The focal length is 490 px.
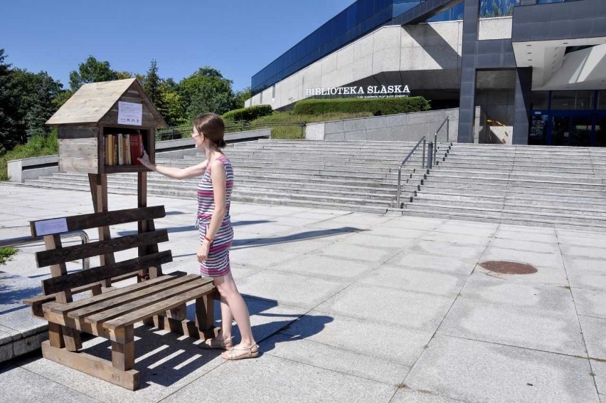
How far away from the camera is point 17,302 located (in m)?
4.39

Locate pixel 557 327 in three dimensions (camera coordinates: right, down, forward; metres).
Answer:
(2.47, 1.23, 4.80)

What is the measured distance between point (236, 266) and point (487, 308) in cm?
333

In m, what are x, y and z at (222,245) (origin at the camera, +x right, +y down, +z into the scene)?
(-0.62, 0.34, 3.84)

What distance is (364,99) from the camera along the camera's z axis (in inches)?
1141

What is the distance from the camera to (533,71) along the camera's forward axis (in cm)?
2566

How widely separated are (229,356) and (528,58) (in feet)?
76.5

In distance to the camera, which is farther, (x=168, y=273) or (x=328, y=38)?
(x=328, y=38)

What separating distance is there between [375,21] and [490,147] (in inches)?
773

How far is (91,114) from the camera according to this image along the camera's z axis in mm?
4566

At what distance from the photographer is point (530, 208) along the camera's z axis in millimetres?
12547

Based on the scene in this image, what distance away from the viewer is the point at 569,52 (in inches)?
947

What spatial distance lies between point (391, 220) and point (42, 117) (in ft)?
178

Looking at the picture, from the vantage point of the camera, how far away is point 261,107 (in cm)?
4056

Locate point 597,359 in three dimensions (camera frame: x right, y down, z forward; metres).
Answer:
(2.44, 1.30, 4.08)

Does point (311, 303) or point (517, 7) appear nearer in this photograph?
point (311, 303)

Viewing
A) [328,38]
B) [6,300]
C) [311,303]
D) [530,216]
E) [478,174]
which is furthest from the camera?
[328,38]

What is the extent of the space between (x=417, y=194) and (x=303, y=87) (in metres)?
33.4

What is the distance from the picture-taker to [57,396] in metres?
3.31

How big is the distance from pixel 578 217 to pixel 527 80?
15.9 meters

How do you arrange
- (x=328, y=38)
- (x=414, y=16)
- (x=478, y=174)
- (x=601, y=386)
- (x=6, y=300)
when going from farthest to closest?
1. (x=328, y=38)
2. (x=414, y=16)
3. (x=478, y=174)
4. (x=6, y=300)
5. (x=601, y=386)

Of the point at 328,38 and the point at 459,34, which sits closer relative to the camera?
the point at 459,34

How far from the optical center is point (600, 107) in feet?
89.5
